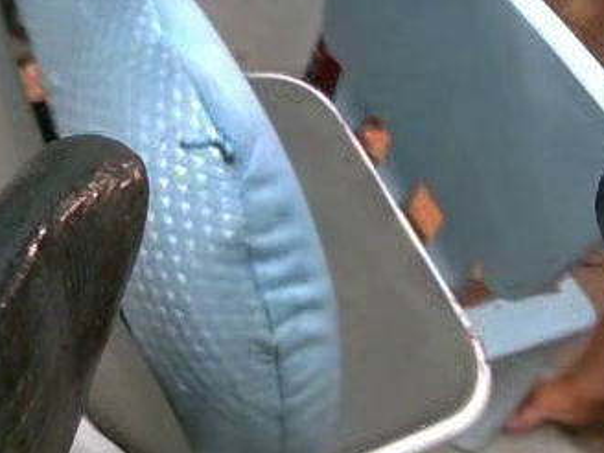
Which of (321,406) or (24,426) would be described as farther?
(321,406)

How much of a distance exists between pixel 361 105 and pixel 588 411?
0.644m

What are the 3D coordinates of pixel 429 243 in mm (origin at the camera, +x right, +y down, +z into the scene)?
(118, 15, 698)

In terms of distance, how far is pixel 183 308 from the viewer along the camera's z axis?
10.49 inches

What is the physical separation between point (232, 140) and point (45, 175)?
181 mm

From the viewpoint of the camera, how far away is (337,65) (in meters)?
0.808

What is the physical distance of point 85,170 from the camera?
8.6 cm

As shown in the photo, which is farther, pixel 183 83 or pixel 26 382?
pixel 183 83

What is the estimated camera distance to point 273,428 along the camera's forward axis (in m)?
0.287

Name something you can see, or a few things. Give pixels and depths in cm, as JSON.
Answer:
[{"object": "blue cushion", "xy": [161, 146], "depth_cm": 26.1}]

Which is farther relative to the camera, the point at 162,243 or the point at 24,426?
the point at 162,243

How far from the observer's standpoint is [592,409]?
1101 millimetres

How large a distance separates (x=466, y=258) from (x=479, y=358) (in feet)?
0.279

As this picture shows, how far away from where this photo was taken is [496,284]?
623mm

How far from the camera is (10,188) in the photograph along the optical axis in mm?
81

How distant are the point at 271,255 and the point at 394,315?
38.8 centimetres

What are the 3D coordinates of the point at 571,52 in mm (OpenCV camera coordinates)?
(186, -120, 504)

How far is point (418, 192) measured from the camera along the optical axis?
0.695 meters
